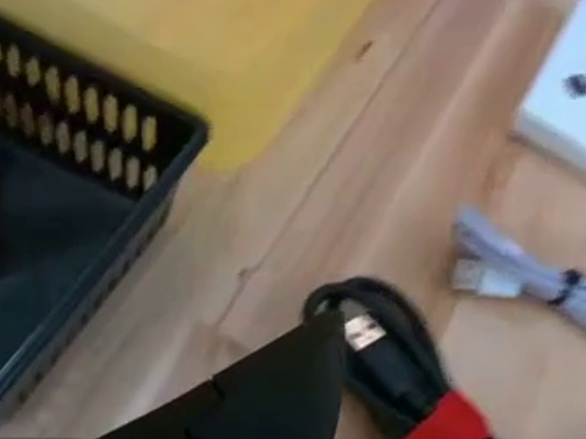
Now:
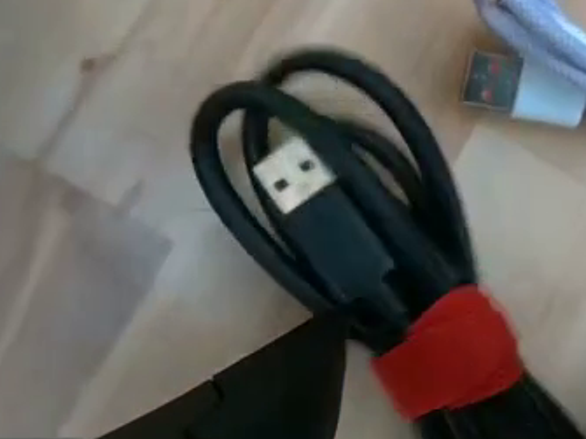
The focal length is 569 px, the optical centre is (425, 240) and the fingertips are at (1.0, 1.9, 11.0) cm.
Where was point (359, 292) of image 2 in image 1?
[405, 391]
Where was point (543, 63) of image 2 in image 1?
[495, 264]
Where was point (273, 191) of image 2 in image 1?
[353, 338]
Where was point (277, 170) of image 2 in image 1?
[355, 327]
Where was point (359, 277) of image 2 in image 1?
[404, 383]
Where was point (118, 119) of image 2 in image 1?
[259, 302]
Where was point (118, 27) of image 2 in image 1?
[259, 251]
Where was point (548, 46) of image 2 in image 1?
[497, 255]
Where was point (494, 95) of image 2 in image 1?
[468, 282]
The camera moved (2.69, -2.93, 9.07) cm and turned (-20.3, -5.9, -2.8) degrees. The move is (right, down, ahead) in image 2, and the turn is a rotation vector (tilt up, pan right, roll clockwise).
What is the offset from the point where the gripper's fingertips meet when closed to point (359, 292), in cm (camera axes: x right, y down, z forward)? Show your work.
Same point in image 1: (405, 391)
Lens distortion: small
Corrected for the turn = (405, 391) rotated by (20.3, 5.9, 2.8) degrees = (462, 186)
Shift in y = 186 - 292 = -106 px
Pixels from centre = 186 - 240 = -54 px
Depth = (focal length * move down - pixels from centre * move ahead) / shift = (569 * (-2.93) - (-54) * 9.07) / (-106) = (-1667.17 - (-489.78)) / (-106) = -1177.39 / (-106) = 11.1 cm
Right of the camera = (x - centre x) * depth / focal length = (359 - 425) * 11.1 / 569 = -1.3 cm
Down from the camera = (y - centre y) * depth / focal length = (292 - 240) * 11.1 / 569 = 1.0 cm
From the fingertips = (right, down, depth) - fingertips = (-1.3, 1.0, 11.1) - (1.0, 1.9, 11.0) = (-2.3, -0.9, 0.1) cm
Between the fingers? maybe
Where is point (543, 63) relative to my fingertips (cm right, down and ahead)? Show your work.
Same point in image 1: (495, 264)
Lens distortion: small
Corrected for the turn = (495, 264) rotated by (20.3, 5.9, 2.8) degrees = (565, 60)
Shift in x = 565 - 543 = 22 px
Pixels from centre = 565 - 425 = 140 px
Depth = (focal length * move right - pixels from centre * move ahead) / shift = (569 * 2.69 - 140 * 9.07) / 22 = (1530.61 - 1269.8) / 22 = 260.81 / 22 = 11.9 cm
Right of the camera = (x - centre x) * depth / focal length = (543 - 425) * 11.9 / 569 = 2.5 cm
Down from the camera = (y - centre y) * depth / focal length = (63 - 240) * 11.9 / 569 = -3.7 cm
From the fingertips = (right, down, depth) - fingertips = (2.5, -3.7, 11.9) - (1.0, 1.9, 11.0) = (1.5, -5.6, 0.9) cm
Between the fingers? no
